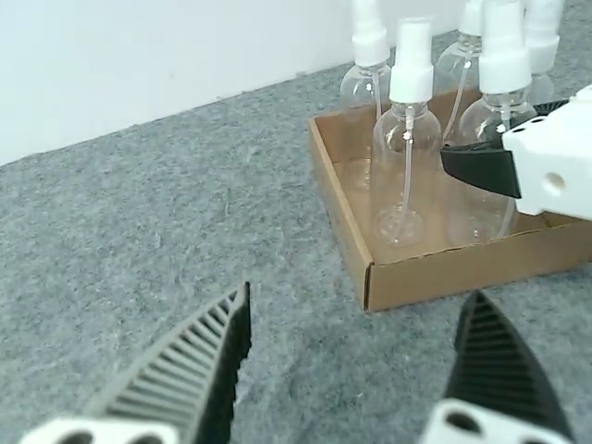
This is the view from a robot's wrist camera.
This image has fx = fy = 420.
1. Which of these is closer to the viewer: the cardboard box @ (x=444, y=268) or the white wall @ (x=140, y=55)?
The cardboard box
